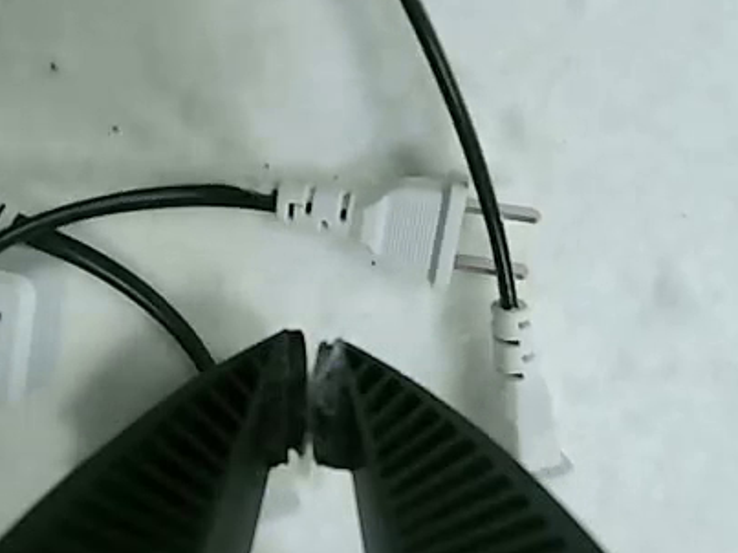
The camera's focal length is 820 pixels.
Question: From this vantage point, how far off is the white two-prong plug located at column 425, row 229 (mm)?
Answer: 168 mm

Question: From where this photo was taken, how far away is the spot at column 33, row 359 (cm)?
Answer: 16.9 cm

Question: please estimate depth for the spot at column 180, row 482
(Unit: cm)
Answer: 9.9 cm

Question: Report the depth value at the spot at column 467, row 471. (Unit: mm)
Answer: 103 mm

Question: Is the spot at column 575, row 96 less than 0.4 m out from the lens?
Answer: Yes

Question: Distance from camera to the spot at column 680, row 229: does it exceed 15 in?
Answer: No

